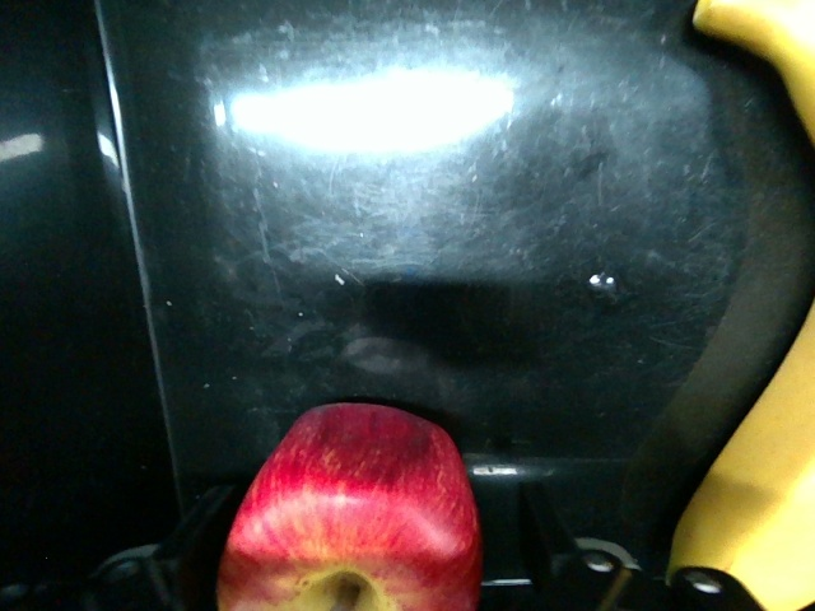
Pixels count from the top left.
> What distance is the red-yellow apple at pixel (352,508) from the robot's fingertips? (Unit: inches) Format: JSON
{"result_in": 2.4}
